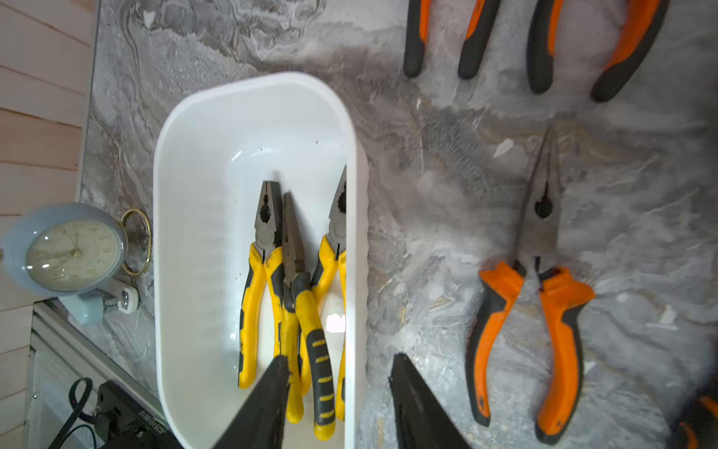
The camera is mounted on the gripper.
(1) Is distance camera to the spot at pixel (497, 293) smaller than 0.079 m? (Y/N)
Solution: N
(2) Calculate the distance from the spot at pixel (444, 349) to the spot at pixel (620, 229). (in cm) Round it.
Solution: 12 cm
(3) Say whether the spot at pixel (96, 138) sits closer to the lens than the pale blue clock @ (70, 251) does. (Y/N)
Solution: N
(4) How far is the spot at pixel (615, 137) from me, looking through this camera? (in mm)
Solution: 154 mm
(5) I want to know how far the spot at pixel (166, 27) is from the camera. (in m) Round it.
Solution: 0.27 m
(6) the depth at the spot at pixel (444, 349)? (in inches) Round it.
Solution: 7 in
